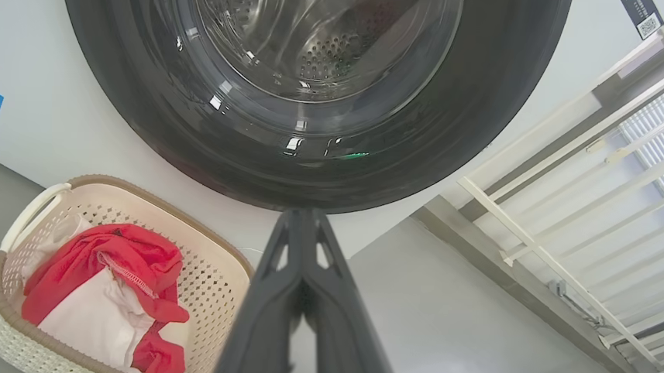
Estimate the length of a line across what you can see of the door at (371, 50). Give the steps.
Actual size ≈ 47.3 cm
Edge pixels: (82, 50), (553, 50)
Size in the image = 553 − 82 = 471 px
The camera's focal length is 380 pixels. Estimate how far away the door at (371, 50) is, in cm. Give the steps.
Distance from the camera = focal length × actual size / size in the image = 380 × 47.3 / 471 = 38.2 cm
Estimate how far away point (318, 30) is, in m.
0.431
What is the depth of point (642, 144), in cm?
144.6
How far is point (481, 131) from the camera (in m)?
0.413
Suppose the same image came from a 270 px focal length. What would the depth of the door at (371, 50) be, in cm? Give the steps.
Distance from the camera = focal length × actual size / size in the image = 270 × 47.3 / 471 = 27.1 cm
